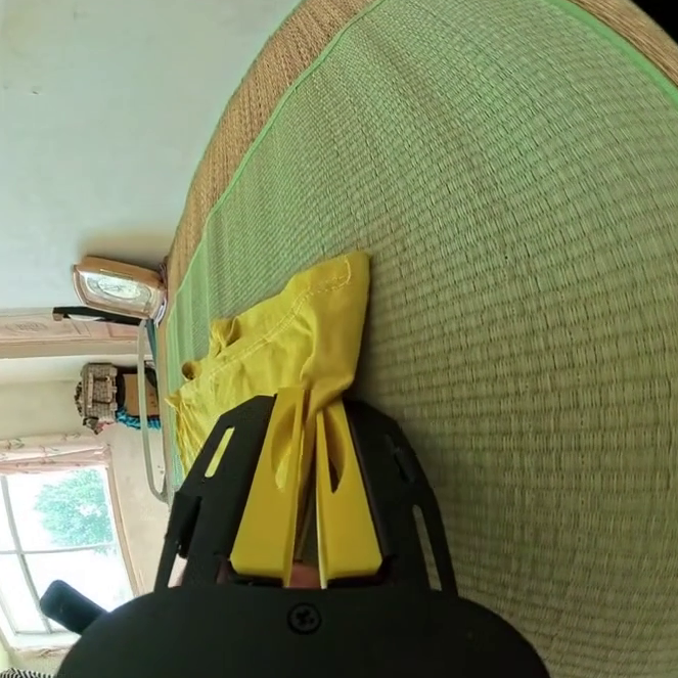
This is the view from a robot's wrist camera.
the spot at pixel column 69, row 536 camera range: 186.7 cm
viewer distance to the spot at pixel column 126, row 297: 107.6 cm
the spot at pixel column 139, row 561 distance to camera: 228.4 cm
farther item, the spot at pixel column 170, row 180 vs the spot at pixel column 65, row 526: the spot at pixel column 65, row 526
